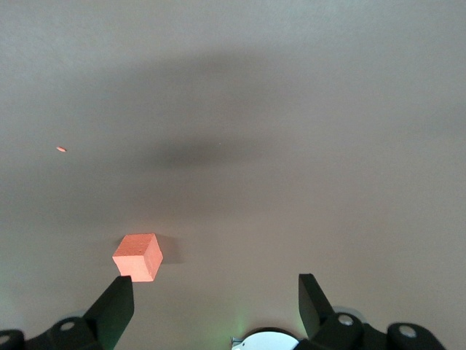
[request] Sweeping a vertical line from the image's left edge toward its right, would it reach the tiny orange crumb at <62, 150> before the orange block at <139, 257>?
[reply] Yes.
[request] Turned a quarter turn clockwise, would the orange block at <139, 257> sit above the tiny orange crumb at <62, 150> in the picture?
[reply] No.
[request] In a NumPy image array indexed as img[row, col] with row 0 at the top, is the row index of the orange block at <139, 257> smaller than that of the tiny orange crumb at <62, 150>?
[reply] No.
